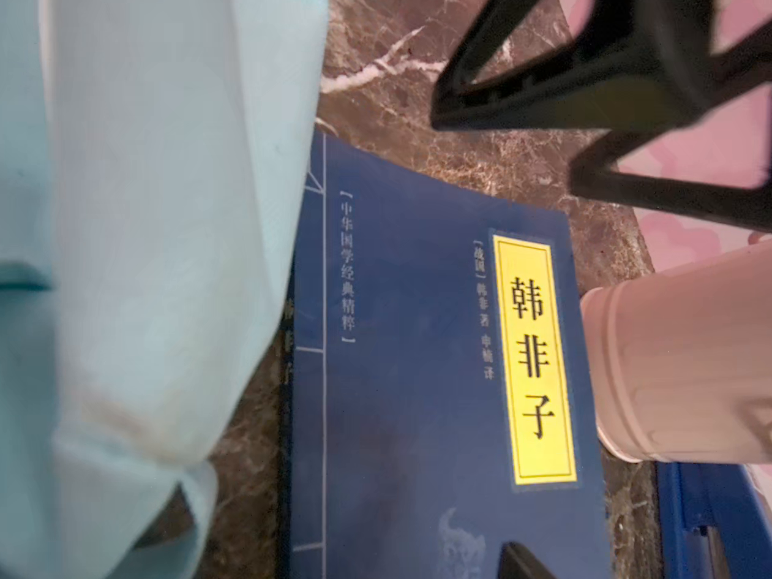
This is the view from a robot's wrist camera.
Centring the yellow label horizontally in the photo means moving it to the left.
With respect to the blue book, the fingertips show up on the left side of the frame.
